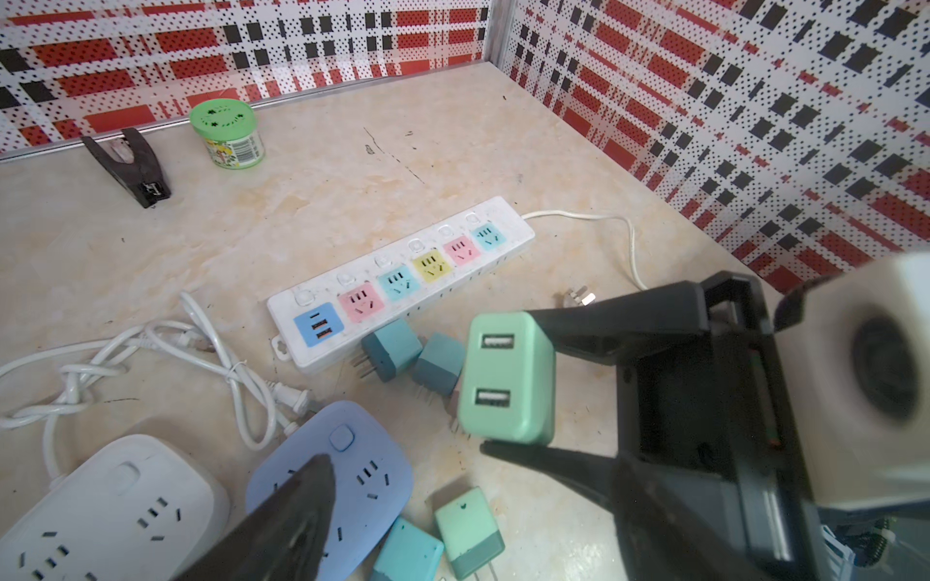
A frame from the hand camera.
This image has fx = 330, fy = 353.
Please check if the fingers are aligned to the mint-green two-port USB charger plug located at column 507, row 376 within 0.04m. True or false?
true
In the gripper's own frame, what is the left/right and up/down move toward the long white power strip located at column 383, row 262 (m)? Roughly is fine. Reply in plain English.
Go 0.09m left and 0.05m down.
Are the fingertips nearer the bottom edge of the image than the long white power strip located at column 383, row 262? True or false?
True.
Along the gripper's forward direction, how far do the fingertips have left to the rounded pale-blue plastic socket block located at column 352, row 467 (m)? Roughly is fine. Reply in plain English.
Approx. 0.10m.
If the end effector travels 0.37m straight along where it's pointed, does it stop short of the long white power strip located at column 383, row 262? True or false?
false
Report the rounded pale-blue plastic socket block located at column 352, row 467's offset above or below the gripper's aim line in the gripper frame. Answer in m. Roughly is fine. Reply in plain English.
Move the gripper 0.14m down.
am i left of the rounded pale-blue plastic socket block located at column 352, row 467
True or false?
false
